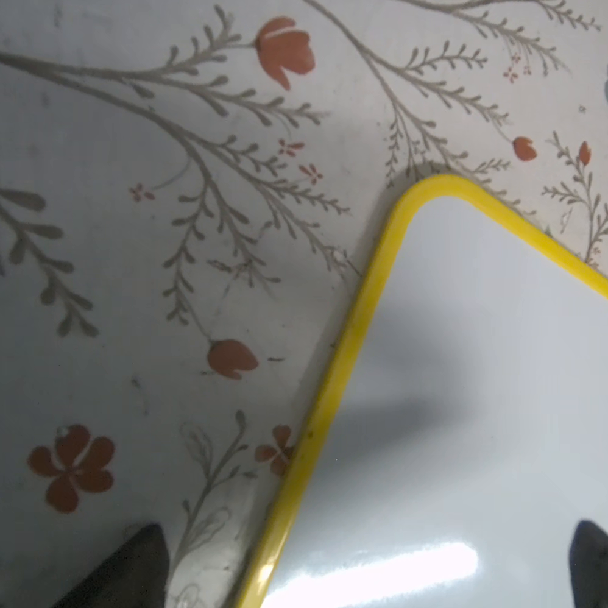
is it lined up with the whiteboard at (518,409) within 2.6cm or not no
Quick check: fingertips to the whiteboard at (518,409), along the approach axis, how far in centimeters? 4.5cm
